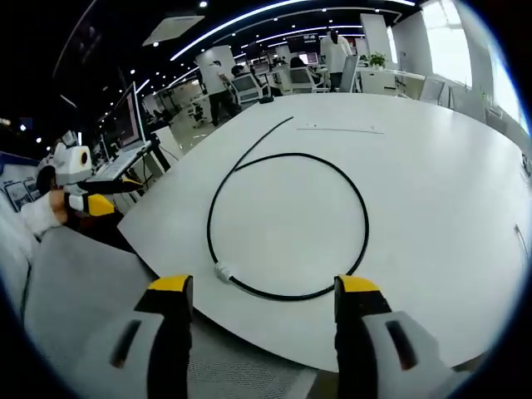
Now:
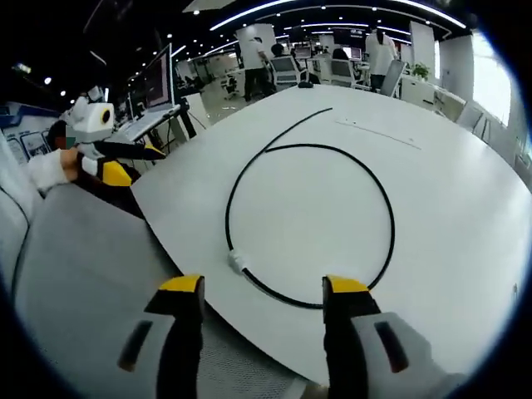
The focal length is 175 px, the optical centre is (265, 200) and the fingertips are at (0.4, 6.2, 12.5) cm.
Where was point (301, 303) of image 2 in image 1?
[292, 298]
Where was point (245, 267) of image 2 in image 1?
[232, 275]
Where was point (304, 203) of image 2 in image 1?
[278, 209]
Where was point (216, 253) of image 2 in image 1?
[202, 268]
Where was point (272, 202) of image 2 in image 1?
[248, 214]
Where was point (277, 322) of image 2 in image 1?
[270, 319]
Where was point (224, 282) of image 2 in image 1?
[214, 291]
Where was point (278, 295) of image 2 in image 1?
[268, 295]
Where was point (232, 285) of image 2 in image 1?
[221, 293]
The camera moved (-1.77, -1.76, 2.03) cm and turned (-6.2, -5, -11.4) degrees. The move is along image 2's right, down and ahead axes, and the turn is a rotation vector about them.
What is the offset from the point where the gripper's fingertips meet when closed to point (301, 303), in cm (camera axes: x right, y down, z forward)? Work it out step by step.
Same point in image 1: (292, 298)
Lens distortion: too large to triangulate
Estimated depth ≈ 18.2 cm
Right of the camera ≈ 4.3 cm
Down from the camera ≈ 12.5 cm
Offset = (right, down, depth) − fingertips = (4.3, 12.5, 18.2) − (0.4, 6.2, 12.5) = (3.9, 6.3, 5.7) cm
Is that point where the fingertips would close? no
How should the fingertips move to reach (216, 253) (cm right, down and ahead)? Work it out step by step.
Same point in image 1: (202, 268)
Lens distortion: too large to triangulate
Estimated depth ≈ 25.6 cm
Right of the camera ≈ -7.6 cm
Down from the camera ≈ 8.3 cm
Offset = (right, down, depth) − fingertips = (-7.6, 8.3, 25.6) − (0.4, 6.2, 12.5) = (-8.0, 2.1, 13.1) cm
Is that point where the fingertips would close? no
